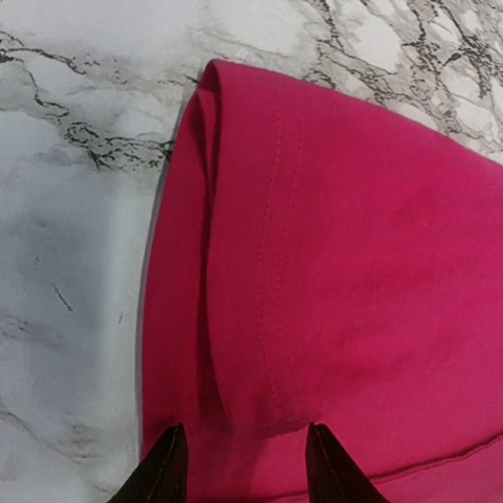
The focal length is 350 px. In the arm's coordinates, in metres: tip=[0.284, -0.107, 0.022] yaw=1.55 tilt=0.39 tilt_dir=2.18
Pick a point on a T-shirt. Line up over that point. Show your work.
T-shirt: pixel (356, 277)
Where the gripper would land: (234, 419)
Gap right in the image ≈ 0.041 m
Gap up in the image ≈ 0.043 m
Image right, in the arm's axes = (cos(yaw), sin(yaw)) = (cos(1.55), sin(1.55)) = (0.021, 1.000)
Image up, in the arm's axes = (-sin(yaw), cos(yaw)) = (-1.000, 0.021)
Move = gap right · image right + gap up · image up = 0.041 · (0.021, 1.000) + 0.043 · (-1.000, 0.021) = (-0.042, 0.042) m
Target = tip + move = (0.284, -0.107) + (-0.042, 0.042) = (0.242, -0.065) m
Length of the move = √((-0.042)² + 0.042²) = 0.059 m
Lined up before the move (within 0.02 m)? 0.059 ≥ 0.02, so no
